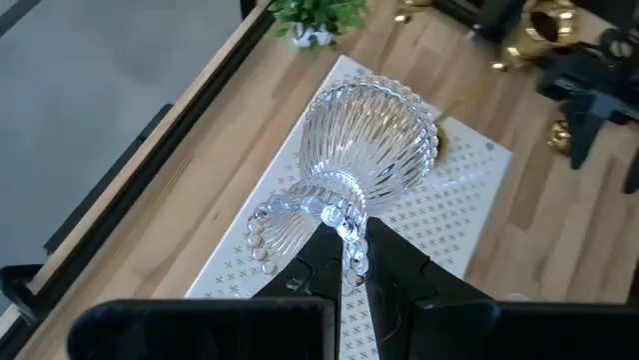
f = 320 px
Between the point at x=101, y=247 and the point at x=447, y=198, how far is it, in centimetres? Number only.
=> 44.9
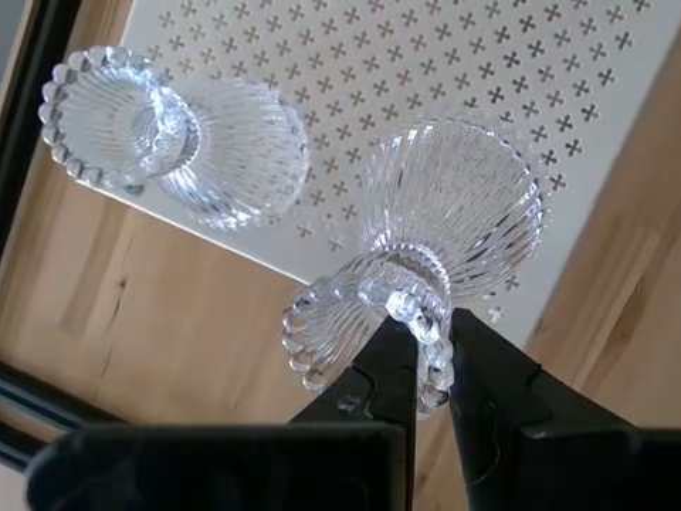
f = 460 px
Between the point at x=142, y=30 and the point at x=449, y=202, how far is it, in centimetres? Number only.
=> 17.3
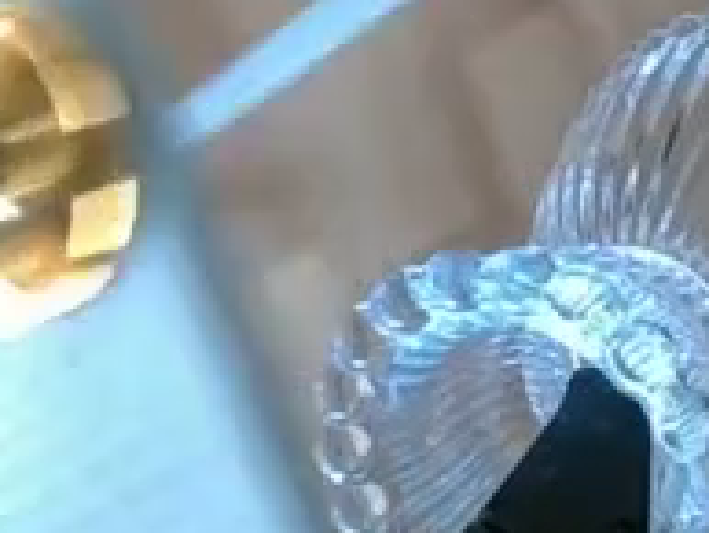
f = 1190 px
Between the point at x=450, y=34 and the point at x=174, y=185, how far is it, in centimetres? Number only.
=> 16.2
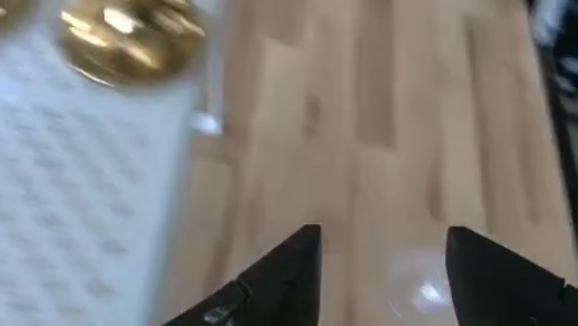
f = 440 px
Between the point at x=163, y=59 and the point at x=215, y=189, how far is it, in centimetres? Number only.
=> 15.8
